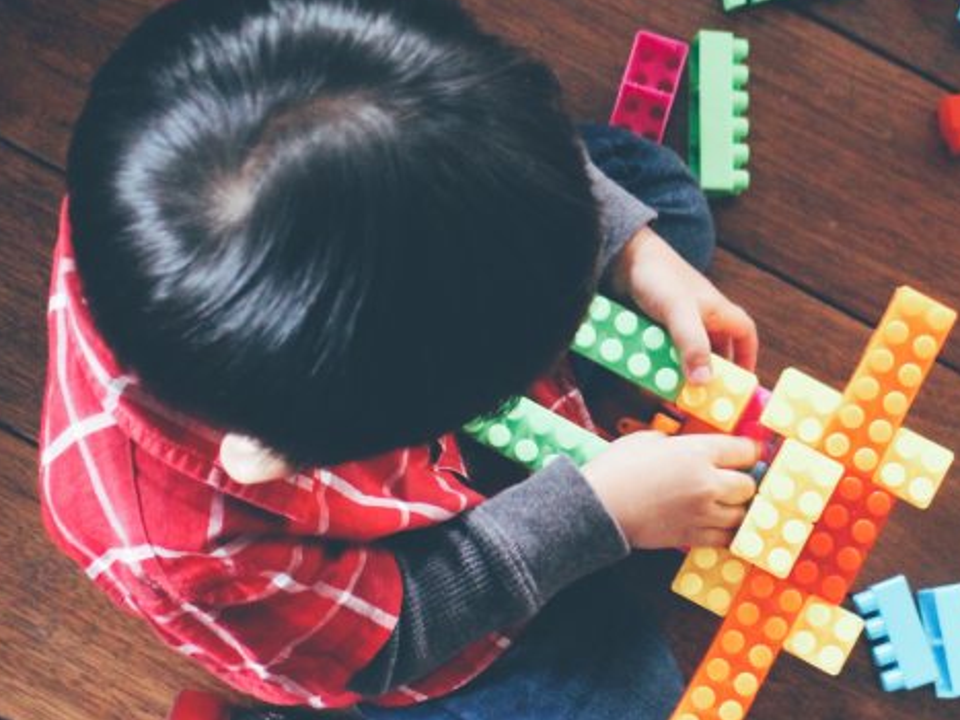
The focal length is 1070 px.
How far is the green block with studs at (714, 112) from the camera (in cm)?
79.6
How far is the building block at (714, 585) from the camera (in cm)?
65.9
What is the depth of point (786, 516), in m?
0.609
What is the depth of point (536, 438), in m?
0.677
